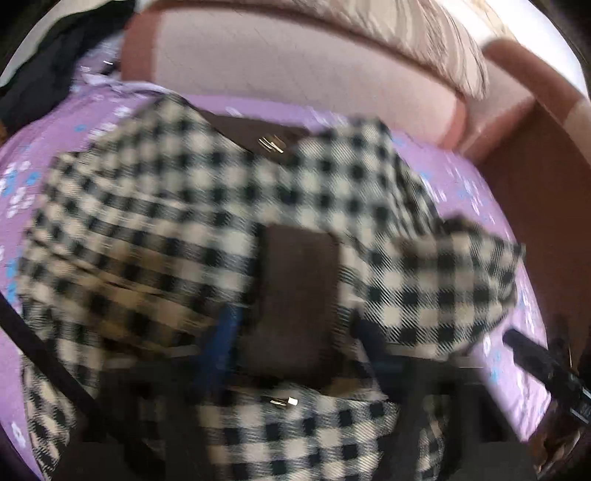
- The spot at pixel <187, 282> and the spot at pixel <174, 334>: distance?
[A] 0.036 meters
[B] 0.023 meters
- A
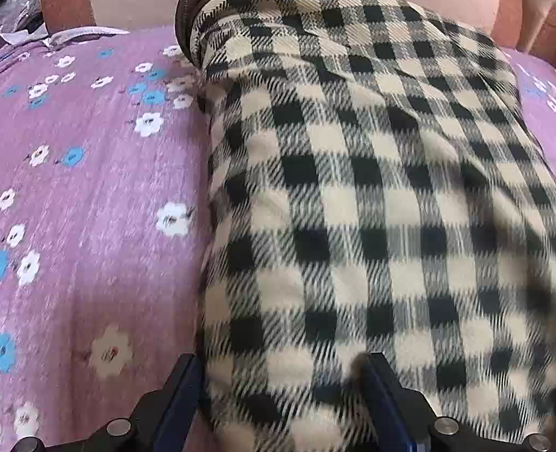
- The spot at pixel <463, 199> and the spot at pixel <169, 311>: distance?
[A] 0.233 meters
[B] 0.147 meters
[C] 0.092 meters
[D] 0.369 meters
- B
